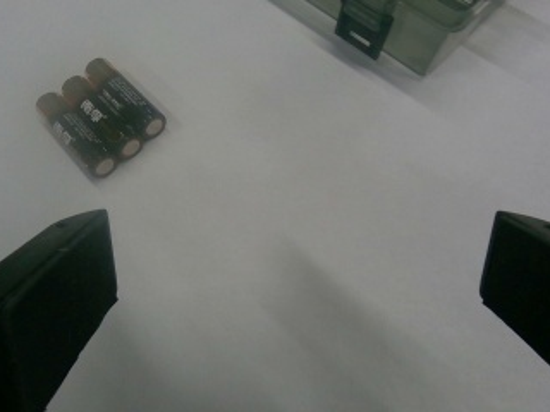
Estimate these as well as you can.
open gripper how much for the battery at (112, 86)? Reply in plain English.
I'd estimate 1.3 centimetres.
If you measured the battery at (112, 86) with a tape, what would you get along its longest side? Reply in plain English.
That's around 5.0 centimetres.
